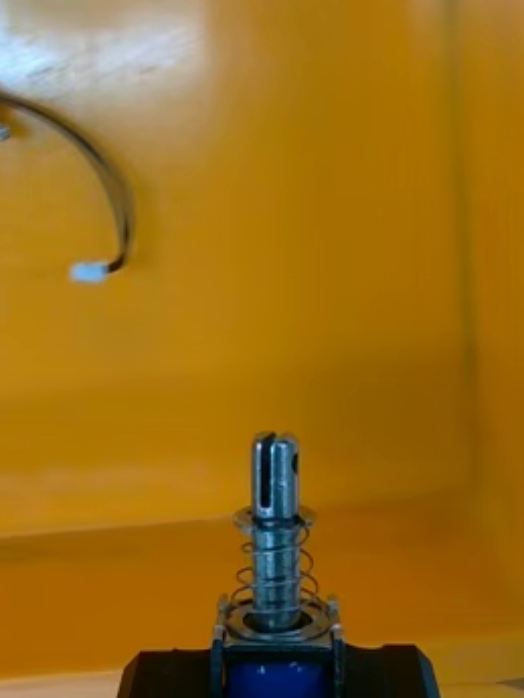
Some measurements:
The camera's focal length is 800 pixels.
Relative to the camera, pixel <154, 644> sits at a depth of 234 millimetres.
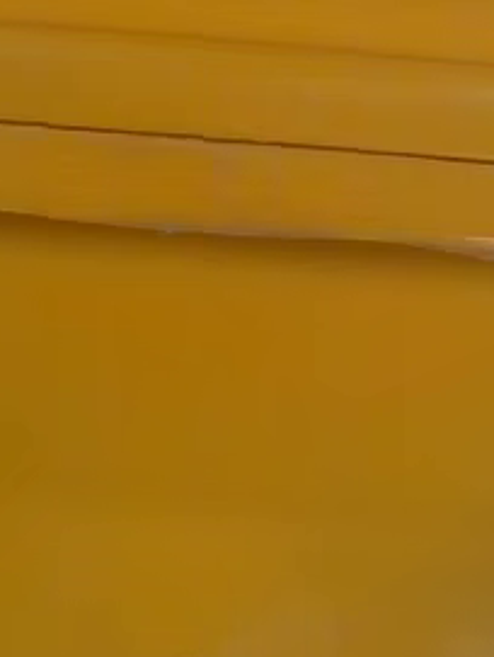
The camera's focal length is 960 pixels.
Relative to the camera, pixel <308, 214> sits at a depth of 168 millimetres.
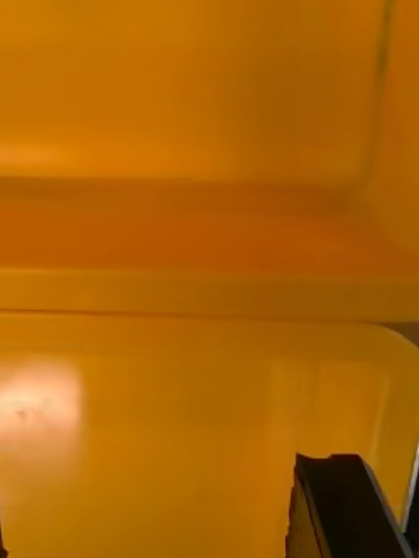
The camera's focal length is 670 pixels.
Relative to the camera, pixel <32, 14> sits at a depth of 226 millimetres.
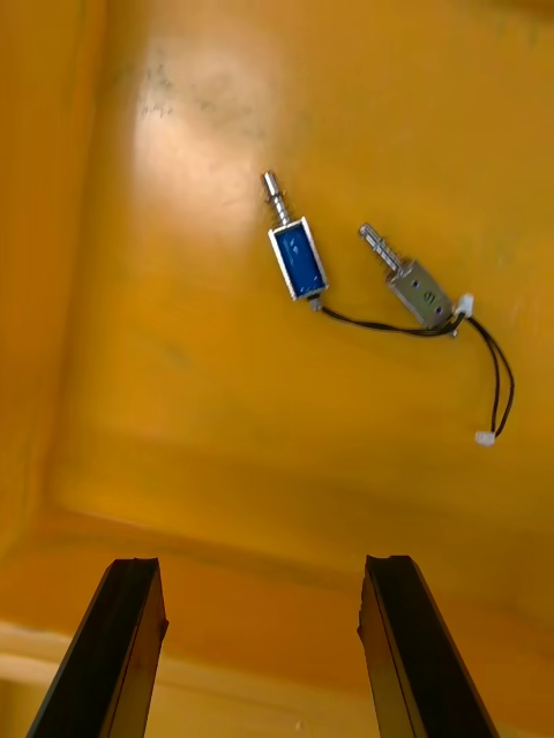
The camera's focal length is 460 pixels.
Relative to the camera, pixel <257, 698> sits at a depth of 189 millimetres.
